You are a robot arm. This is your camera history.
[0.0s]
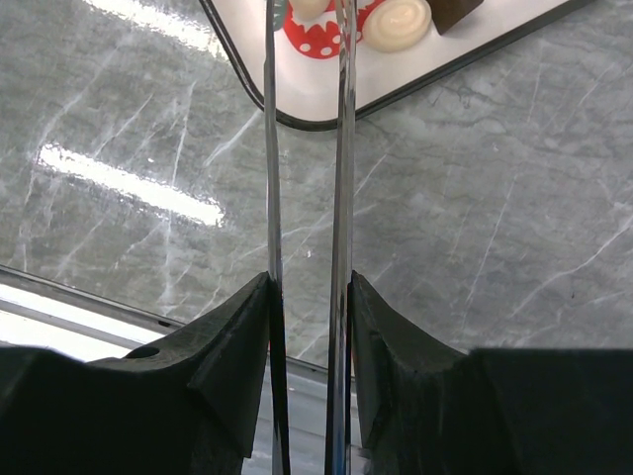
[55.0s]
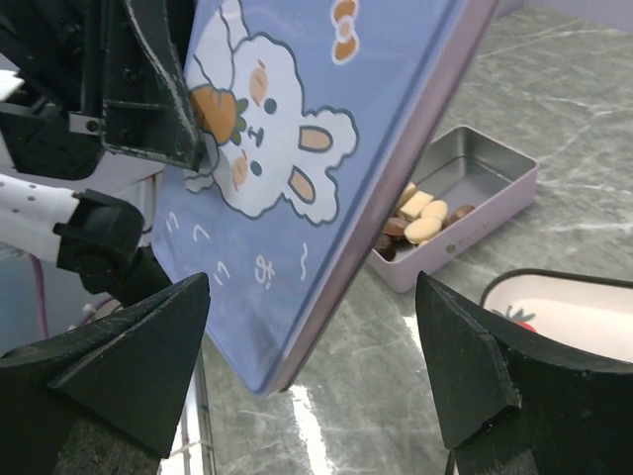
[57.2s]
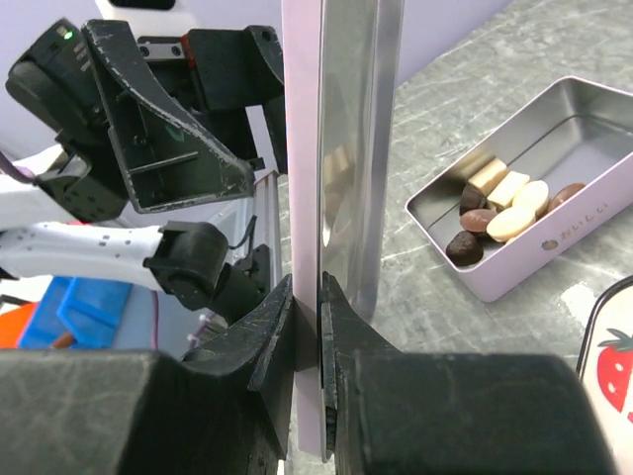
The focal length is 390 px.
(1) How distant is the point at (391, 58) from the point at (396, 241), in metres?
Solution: 0.302 m
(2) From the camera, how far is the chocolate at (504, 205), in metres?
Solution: 0.350 m
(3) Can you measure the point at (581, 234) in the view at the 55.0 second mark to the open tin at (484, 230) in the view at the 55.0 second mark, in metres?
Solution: 0.089 m
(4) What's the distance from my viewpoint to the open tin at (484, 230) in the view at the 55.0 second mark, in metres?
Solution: 0.400 m
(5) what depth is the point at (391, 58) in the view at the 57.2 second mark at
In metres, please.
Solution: 0.147 m
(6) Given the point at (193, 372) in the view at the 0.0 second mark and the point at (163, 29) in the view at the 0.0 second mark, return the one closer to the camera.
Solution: the point at (193, 372) in the view at the 0.0 second mark
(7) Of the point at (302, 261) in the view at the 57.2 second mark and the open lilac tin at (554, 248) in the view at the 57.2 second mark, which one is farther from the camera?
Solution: the open lilac tin at (554, 248) in the view at the 57.2 second mark
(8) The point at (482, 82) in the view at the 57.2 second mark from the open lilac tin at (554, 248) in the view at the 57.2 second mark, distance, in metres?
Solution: 0.288 m
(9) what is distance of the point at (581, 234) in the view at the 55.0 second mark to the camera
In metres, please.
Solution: 0.376 m
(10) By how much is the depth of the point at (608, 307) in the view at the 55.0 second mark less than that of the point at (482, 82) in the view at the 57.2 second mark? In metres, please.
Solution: 0.181 m
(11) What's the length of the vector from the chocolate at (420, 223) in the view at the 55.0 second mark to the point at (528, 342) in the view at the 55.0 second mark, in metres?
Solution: 0.328 m
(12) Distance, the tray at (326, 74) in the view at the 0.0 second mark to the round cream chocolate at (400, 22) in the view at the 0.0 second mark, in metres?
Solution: 0.049 m
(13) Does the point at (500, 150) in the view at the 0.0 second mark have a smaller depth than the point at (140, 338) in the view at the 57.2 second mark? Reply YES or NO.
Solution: YES
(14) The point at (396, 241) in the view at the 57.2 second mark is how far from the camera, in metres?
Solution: 0.434 m
